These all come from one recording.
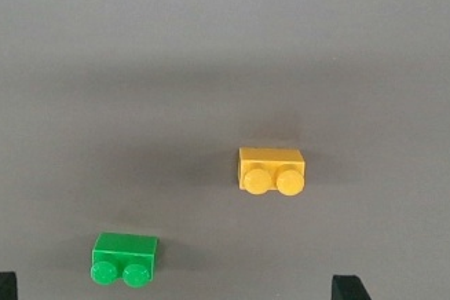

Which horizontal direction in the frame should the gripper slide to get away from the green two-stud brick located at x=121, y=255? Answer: Right.
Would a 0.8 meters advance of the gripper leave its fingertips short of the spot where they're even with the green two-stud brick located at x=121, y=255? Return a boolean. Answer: False
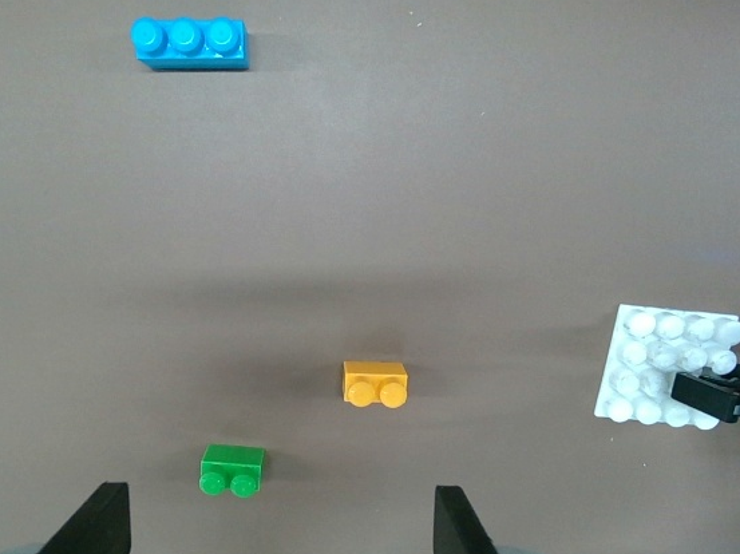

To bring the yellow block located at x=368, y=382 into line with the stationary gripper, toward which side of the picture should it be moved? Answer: Left.
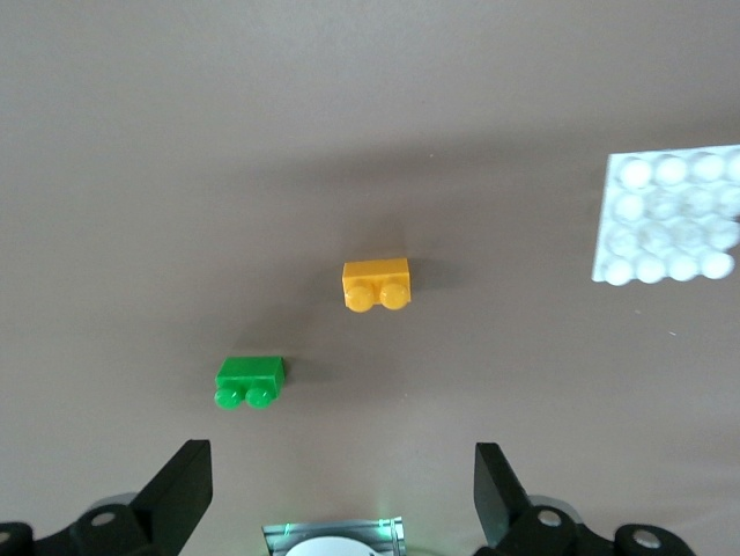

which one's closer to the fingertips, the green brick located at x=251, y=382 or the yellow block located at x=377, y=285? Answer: The yellow block.
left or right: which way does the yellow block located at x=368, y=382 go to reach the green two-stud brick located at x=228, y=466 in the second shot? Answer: Left.
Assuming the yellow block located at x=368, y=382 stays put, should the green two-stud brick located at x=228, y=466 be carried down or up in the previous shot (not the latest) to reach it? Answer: Up.
